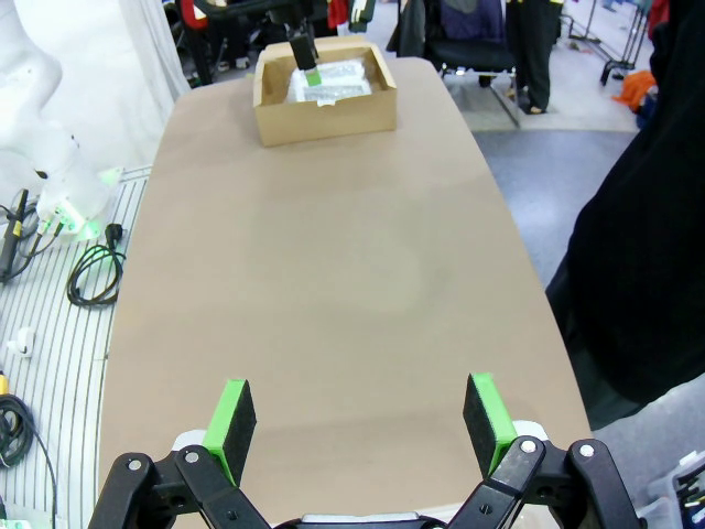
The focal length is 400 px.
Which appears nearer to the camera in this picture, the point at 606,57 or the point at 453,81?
the point at 453,81

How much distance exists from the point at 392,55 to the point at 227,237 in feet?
7.165

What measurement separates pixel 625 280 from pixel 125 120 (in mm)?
2091

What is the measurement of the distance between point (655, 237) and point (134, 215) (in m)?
0.961

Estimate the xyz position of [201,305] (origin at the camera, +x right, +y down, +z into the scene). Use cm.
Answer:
(-20.4, 4.4, 51.1)

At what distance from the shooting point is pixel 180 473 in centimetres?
9.2

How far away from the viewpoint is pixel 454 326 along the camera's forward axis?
0.475 meters

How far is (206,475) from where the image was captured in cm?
9.0

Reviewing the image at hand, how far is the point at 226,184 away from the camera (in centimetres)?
63.8

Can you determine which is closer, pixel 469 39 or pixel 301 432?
pixel 301 432

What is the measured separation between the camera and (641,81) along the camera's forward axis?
7.035ft

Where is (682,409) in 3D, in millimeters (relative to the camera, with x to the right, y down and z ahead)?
(1345, 557, 1175)

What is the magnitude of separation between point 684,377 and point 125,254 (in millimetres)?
1021

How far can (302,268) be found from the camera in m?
0.535

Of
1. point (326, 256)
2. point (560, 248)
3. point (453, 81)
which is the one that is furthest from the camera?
point (453, 81)

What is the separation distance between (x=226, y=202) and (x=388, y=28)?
283.2 centimetres

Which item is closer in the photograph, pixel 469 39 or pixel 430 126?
pixel 430 126

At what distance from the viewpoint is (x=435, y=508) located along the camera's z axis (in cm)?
35.9

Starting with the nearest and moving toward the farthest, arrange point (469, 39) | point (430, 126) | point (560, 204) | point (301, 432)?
point (301, 432) → point (430, 126) → point (560, 204) → point (469, 39)

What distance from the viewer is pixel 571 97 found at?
233.6 centimetres

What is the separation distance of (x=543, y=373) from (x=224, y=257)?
451 millimetres

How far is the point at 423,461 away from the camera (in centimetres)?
39.1

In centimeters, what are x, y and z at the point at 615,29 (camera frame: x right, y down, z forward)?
(285.8, -266.2, 312.4)
